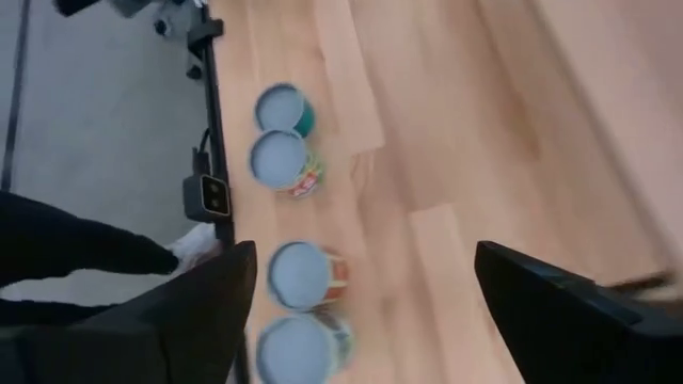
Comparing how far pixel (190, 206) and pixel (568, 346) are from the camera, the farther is pixel (190, 206).
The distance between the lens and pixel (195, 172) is 389 mm.
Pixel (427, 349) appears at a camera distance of 317 mm.
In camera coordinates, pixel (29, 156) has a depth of 1822 mm.
